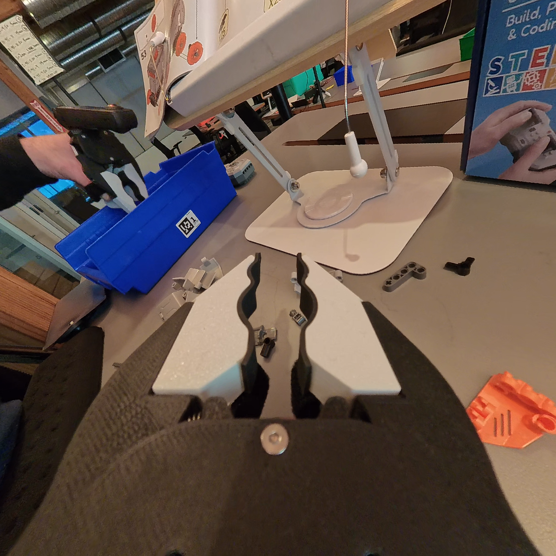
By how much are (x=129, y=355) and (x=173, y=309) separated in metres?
0.079

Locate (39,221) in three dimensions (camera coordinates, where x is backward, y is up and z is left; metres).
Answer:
(-3.504, 0.850, 3.578)

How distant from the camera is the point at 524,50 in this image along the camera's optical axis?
6.01 inches

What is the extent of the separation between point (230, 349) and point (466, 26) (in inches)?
99.91

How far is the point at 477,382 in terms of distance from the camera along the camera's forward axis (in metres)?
0.130

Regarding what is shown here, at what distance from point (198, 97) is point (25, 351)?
0.518 m

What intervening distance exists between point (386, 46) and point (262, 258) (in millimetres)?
2052

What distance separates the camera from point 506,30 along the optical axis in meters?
0.154

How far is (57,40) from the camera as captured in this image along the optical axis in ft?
12.246

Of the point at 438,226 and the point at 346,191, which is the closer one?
the point at 438,226

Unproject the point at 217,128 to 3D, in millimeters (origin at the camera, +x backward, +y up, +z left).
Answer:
(-4145, 2652, 1073)

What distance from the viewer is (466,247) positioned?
185 mm

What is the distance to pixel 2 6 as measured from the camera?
2.626 metres

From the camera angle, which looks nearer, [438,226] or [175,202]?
[438,226]

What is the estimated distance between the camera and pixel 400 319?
0.171 metres

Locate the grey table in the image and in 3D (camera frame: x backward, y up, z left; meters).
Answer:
(451, 316), at (-0.157, -0.026, -0.117)

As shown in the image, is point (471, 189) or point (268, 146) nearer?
point (471, 189)

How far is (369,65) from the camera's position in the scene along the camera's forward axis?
0.551 feet
